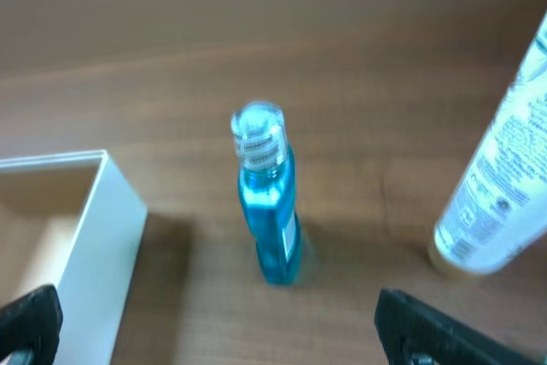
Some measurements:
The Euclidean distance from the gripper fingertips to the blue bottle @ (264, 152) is 11.3 centimetres.
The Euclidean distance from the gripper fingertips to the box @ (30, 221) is 40.6 centimetres.
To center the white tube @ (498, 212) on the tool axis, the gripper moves 16.9 centimetres to the right and 3.1 centimetres down.
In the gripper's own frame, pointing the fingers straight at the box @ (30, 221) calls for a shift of 25.1 centimetres to the left and 14.7 centimetres down.
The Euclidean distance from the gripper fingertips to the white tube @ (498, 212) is 20.1 centimetres.
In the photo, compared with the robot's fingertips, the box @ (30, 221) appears higher.
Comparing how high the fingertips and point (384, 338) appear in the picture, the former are higher.
